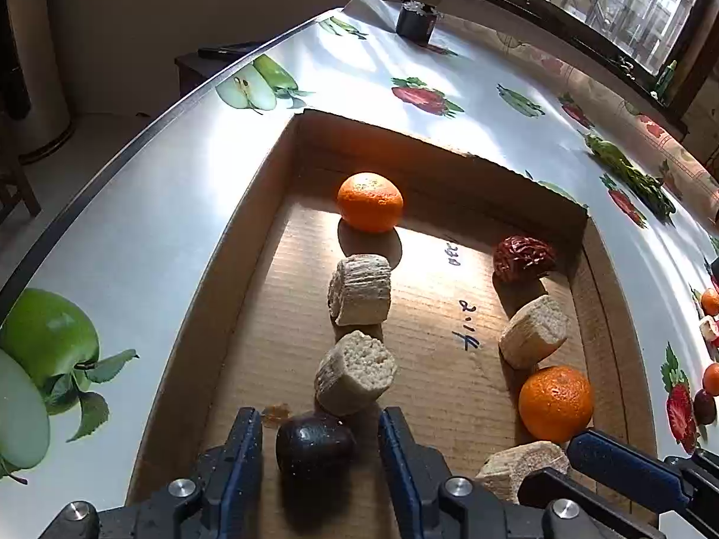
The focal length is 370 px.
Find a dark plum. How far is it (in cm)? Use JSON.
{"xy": [315, 447], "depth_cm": 10.7}
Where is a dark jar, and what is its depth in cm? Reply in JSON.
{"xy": [416, 18], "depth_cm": 39.4}
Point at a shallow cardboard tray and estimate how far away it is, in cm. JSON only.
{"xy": [239, 254], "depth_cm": 14.5}
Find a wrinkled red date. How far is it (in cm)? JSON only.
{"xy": [523, 258], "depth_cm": 16.7}
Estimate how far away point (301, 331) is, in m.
0.153
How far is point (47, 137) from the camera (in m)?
1.182
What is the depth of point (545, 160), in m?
0.290
